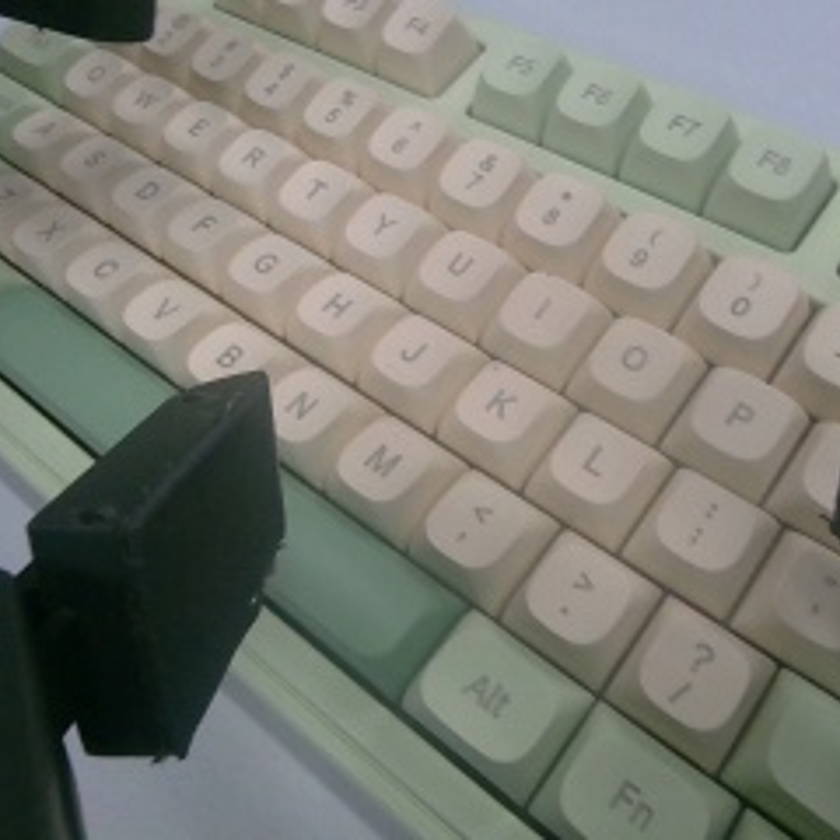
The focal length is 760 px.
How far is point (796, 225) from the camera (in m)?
0.14
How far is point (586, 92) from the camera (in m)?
0.15
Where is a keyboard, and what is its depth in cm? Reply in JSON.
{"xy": [561, 285], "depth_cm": 13.5}
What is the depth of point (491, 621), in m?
0.11
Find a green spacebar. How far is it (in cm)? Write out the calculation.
Location: (78, 376)
Opposite edges: (33, 401), (91, 326)
Span in the image = √((91 - 33)² + (401 - 326)²) = 95 px
Actual span ≈ 1.7 cm
Distance = focal length × actual span / span in the image = 760 × 1.7 / 95 = 13.6 cm
